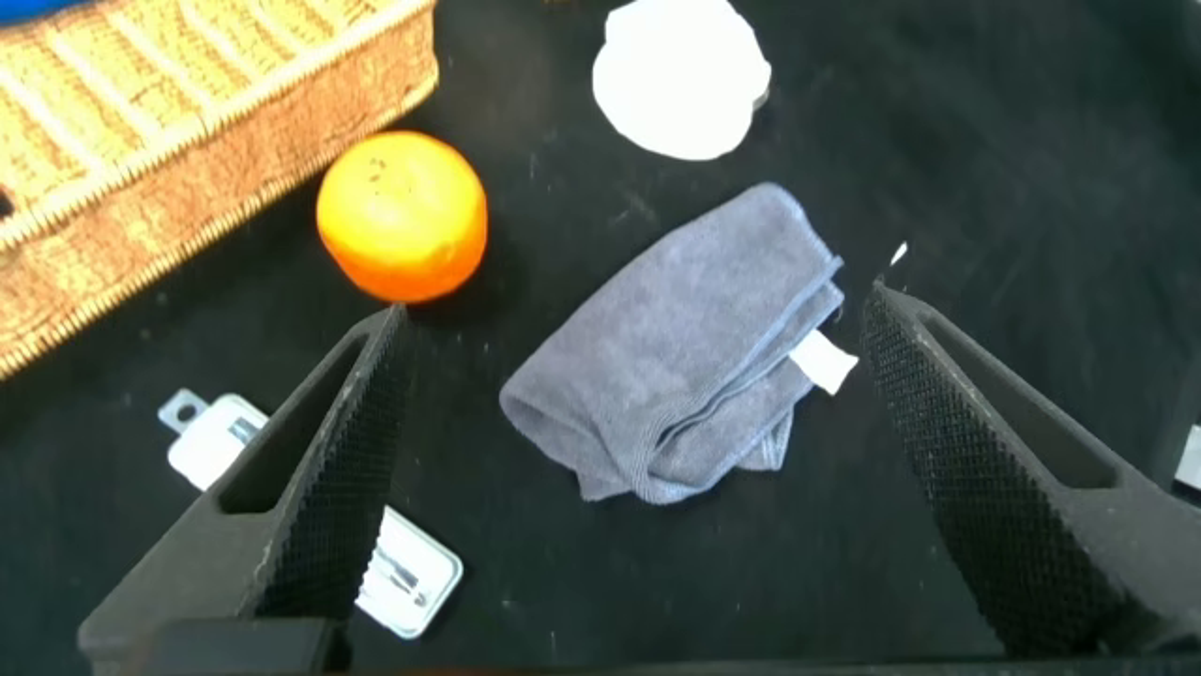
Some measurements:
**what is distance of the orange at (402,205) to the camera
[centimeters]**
23.5 cm.

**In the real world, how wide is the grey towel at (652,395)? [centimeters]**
11.9 cm.

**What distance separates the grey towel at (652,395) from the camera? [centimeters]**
26.6 cm.

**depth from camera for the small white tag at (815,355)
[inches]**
12.0 in.

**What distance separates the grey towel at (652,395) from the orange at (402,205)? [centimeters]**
13.0 cm.

